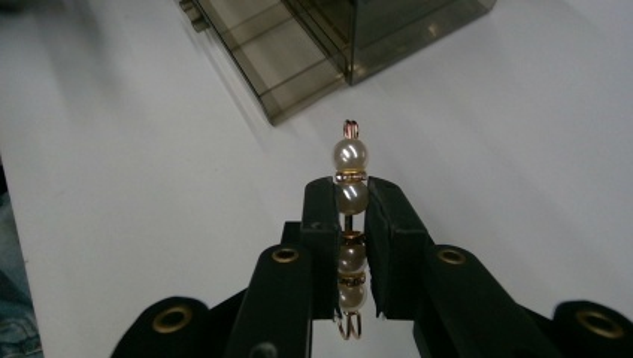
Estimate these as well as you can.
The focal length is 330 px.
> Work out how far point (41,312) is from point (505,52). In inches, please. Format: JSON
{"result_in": 13.7}
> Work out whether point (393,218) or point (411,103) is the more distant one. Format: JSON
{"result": "point (411,103)"}
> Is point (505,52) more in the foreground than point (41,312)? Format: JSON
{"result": false}
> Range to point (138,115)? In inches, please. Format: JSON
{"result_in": 9.4}
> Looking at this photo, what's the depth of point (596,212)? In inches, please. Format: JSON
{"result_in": 7.2}
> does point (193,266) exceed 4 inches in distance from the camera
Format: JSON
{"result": true}
